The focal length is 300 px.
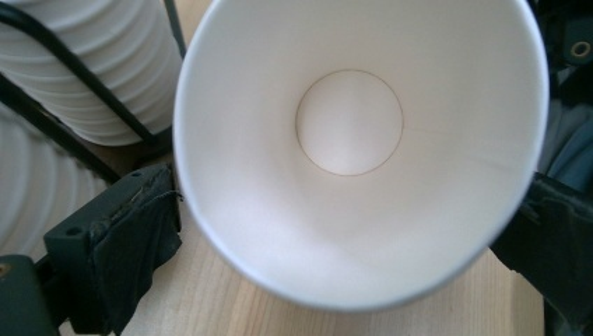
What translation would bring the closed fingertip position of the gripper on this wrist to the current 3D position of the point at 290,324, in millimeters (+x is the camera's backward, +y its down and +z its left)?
(-75, 94, 14)

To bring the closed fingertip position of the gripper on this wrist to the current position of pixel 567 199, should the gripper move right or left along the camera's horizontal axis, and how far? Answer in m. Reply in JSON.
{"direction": "right", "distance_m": 0.048}

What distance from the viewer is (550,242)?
6.8 centimetres

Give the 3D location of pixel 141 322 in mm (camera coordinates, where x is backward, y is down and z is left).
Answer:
(-180, 92, 92)

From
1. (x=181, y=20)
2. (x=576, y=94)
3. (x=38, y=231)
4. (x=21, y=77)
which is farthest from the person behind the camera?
(x=576, y=94)

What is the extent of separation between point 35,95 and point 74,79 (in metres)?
0.033

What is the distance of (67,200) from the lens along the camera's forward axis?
130 millimetres

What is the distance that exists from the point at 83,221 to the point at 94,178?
110 mm

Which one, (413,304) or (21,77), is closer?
(21,77)

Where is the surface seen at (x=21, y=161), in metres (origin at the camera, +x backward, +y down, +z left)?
(-0.106, -0.002, 0.097)

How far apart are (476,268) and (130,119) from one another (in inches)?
9.60

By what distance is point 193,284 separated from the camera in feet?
0.622

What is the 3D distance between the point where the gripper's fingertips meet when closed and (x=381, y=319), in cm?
13.1

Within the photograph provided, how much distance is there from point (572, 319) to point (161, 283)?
19.3cm

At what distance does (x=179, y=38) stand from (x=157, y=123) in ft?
0.192

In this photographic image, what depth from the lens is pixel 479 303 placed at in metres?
0.201

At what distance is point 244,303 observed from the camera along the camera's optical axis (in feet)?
0.618

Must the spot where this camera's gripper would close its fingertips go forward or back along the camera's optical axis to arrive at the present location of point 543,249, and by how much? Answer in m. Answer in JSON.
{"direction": "back", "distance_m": 0.041}

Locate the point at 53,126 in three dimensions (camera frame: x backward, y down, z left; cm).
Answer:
(-12.1, -1.7, 9.8)

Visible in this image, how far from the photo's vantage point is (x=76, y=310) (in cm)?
6.2

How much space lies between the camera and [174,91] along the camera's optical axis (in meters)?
0.197

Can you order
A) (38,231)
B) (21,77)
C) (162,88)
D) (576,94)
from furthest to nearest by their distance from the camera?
(576,94)
(162,88)
(21,77)
(38,231)

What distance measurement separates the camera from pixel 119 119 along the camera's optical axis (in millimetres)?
179

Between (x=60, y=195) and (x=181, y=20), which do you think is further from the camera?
(x=181, y=20)

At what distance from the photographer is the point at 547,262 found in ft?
0.228

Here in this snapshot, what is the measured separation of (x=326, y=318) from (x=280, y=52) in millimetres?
161
